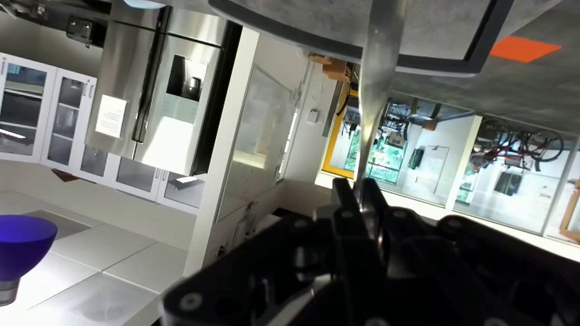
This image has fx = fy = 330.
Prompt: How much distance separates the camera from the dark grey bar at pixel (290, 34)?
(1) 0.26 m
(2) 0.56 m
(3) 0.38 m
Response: 1

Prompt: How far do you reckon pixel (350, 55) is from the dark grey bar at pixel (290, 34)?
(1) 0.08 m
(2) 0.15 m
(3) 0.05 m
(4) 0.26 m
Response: 3

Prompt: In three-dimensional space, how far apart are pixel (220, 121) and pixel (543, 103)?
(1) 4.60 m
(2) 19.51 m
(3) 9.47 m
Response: 1

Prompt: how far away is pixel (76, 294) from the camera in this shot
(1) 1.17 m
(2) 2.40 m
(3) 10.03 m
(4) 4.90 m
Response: 2

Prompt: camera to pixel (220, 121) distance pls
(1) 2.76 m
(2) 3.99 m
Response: 1

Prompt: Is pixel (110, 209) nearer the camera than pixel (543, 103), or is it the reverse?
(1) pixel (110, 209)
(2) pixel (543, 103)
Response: 1

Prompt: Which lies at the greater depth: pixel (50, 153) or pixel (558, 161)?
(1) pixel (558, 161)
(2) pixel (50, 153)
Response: 1

